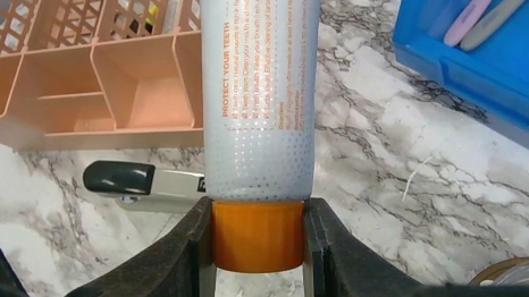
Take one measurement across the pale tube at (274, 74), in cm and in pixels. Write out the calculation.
Real size ~ 3.1 cm
Edges: (203, 74), (315, 74)
Apparent size = 315 - 203 = 112 px
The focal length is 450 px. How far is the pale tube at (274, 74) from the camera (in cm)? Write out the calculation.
Depth = focal length * real size / apparent size = 450 * 3.1 / 112 = 12.5 cm
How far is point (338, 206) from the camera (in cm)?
35.1
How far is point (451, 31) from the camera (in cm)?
35.8
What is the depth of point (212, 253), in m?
0.095
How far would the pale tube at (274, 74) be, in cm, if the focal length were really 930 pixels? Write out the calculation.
Depth = focal length * real size / apparent size = 930 * 3.1 / 112 = 25.7 cm
